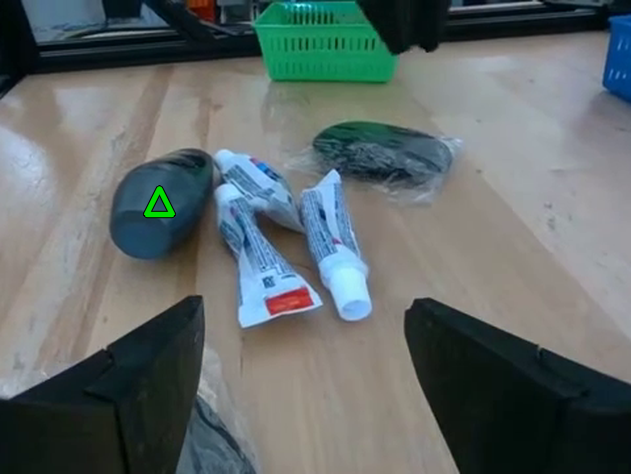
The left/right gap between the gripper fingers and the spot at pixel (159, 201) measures 6 cm left.
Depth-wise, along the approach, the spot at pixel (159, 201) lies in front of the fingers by 11 cm.
